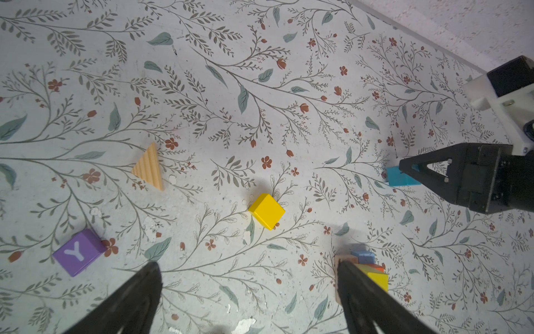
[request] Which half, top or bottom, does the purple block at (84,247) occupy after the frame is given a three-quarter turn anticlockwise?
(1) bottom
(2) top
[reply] (2)
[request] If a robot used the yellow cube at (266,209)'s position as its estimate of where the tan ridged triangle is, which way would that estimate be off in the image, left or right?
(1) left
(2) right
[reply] (2)
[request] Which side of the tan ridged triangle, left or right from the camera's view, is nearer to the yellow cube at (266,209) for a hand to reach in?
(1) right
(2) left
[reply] (1)
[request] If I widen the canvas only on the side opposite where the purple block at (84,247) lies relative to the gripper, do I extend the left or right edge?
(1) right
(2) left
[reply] (1)
